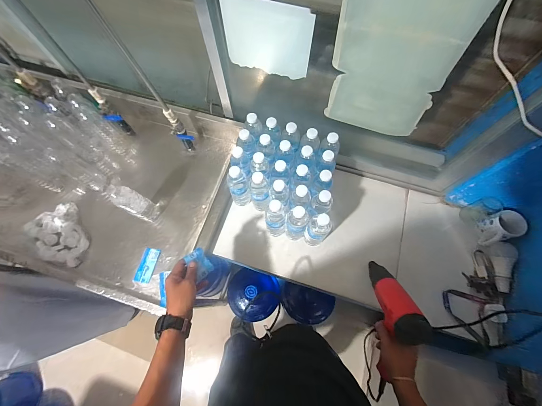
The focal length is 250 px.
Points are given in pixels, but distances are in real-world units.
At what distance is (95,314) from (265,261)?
3.292ft

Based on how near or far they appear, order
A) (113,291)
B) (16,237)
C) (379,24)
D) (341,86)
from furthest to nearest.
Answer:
(16,237)
(113,291)
(341,86)
(379,24)

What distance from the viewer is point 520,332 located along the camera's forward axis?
0.72m

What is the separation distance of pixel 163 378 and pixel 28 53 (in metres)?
1.41

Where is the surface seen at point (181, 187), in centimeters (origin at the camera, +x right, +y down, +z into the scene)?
(-31.4, -5.4, 88.5)

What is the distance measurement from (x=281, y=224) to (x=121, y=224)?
0.53 meters

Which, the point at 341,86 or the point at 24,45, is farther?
the point at 24,45

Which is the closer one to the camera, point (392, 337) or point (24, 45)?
point (392, 337)

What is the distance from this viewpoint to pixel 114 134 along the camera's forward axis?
89.5 cm

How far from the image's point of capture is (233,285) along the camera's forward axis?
1.24 metres

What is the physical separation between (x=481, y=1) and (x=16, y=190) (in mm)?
1373

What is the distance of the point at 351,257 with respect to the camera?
813 mm

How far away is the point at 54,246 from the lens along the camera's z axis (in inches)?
31.34

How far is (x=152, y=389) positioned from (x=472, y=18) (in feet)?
2.70

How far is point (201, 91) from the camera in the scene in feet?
2.86

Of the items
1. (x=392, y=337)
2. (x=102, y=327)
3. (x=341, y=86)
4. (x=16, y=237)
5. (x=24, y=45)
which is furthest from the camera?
(x=102, y=327)

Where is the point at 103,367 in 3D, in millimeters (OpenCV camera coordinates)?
(-1110, 1093, 1671)

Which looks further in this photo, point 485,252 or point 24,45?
point 24,45

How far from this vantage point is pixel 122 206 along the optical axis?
2.309 feet

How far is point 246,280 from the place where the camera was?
48.57 inches

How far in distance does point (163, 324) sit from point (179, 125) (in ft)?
1.89

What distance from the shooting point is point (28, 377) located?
1366 mm

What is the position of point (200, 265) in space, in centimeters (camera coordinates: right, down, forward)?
(-17.2, 15.2, 61.5)
